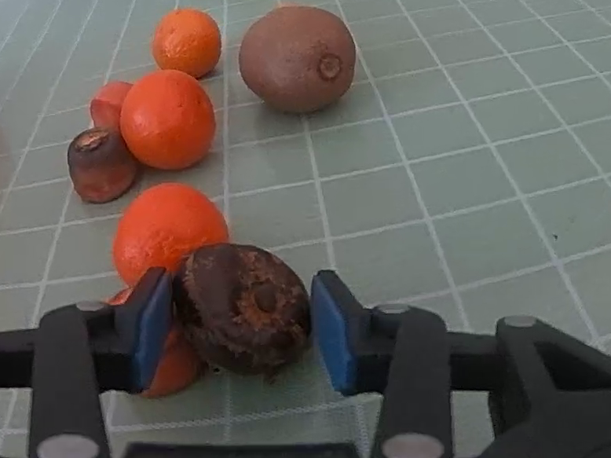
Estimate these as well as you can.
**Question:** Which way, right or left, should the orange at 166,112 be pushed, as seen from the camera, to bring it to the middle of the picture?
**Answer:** right

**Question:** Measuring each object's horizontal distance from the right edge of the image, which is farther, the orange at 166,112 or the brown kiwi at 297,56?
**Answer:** the orange

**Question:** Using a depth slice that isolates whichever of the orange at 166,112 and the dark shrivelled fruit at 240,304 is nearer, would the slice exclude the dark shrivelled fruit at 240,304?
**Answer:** no

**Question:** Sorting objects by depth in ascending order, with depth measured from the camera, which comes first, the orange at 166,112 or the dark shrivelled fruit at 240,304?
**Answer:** the dark shrivelled fruit

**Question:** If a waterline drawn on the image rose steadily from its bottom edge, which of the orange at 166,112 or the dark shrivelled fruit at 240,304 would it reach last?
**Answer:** the orange

